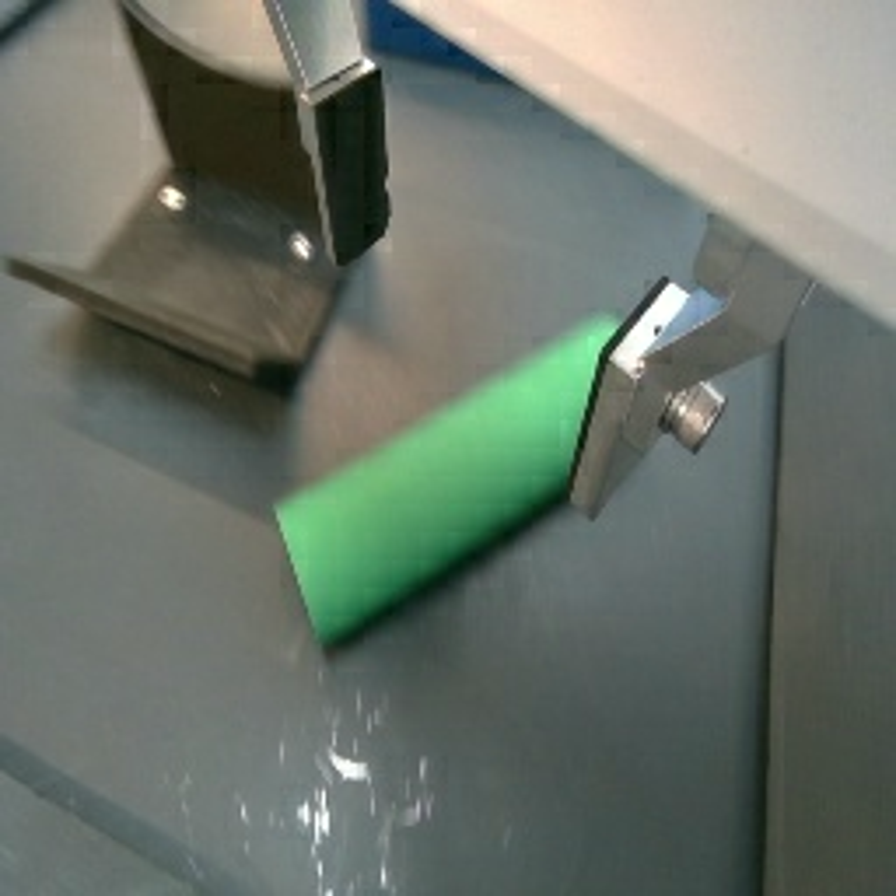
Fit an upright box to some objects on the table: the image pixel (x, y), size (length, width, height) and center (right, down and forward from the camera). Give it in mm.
- green cylinder: [369, 537]; [144, 40, 29]; [11, 9, 214] mm

